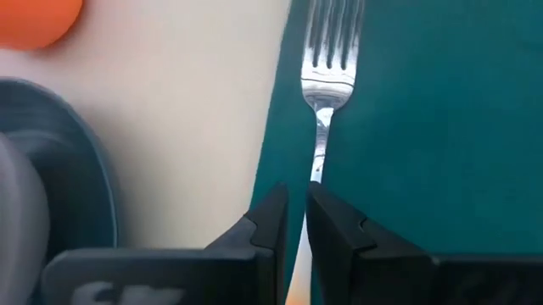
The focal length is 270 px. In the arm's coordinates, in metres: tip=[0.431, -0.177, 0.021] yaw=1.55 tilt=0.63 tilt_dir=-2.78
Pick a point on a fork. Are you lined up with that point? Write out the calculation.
Fork: at (330, 51)
Where the gripper would land, going straight down: (303, 199)
Offset right in the picture ~ 0.016 m
Offset up in the picture ~ 0.071 m
Picture right, in the arm's axes = (cos(yaw), sin(yaw)) = (cos(1.55), sin(1.55)) = (0.021, 1.000)
Picture up, in the arm's axes = (-sin(yaw), cos(yaw)) = (-1.000, 0.021)
Move = offset right * picture right + offset up * picture up = 0.016 * (0.021, 1.000) + 0.071 * (-1.000, 0.021) = (-0.071, 0.017) m
New position = tip + move = (0.431, -0.177) + (-0.071, 0.017) = (0.360, -0.160) m
Length of the move = sqrt((-0.071)**2 + 0.017**2) = 0.073 m
Lined up (within 0.02 m)? 0.073 >= 0.02, so no
